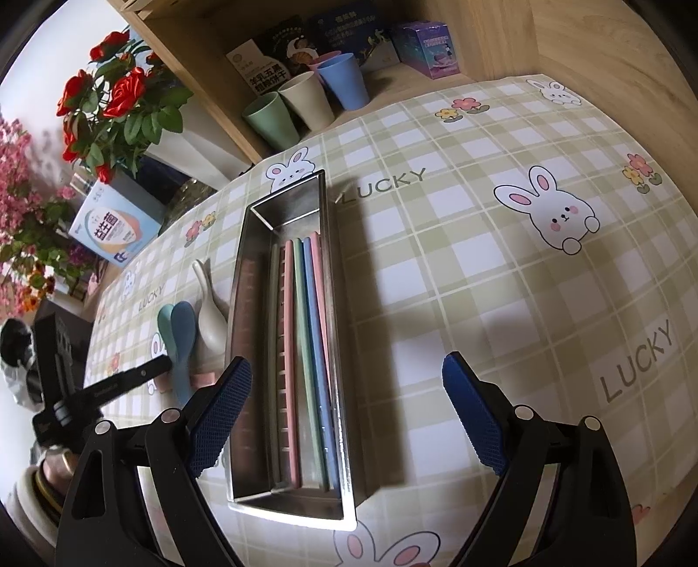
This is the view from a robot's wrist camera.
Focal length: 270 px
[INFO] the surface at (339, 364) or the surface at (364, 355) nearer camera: surface at (339, 364)
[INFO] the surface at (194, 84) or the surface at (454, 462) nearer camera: surface at (454, 462)
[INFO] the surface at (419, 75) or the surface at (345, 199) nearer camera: surface at (345, 199)
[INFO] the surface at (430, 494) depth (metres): 0.126
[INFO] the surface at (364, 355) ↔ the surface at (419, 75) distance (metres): 0.547
